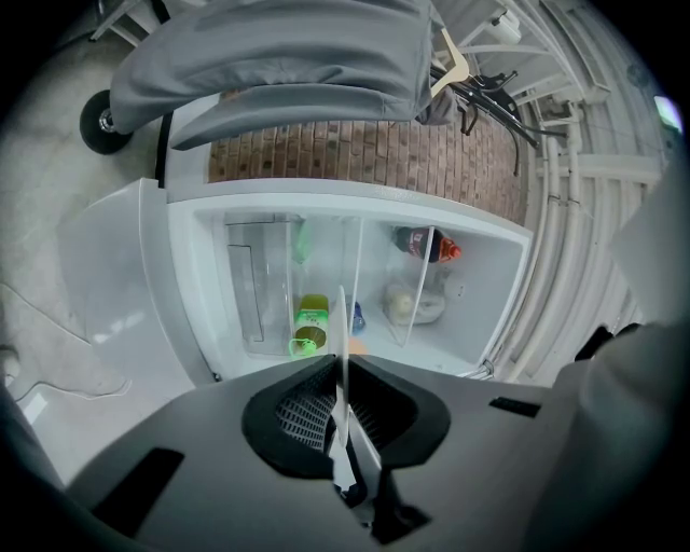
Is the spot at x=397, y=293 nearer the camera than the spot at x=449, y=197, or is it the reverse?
the spot at x=397, y=293
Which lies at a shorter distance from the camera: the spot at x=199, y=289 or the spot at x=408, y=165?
the spot at x=199, y=289
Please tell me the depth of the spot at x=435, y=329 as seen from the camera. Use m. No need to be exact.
about 0.61 m
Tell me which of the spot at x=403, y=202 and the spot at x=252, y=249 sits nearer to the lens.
the spot at x=403, y=202
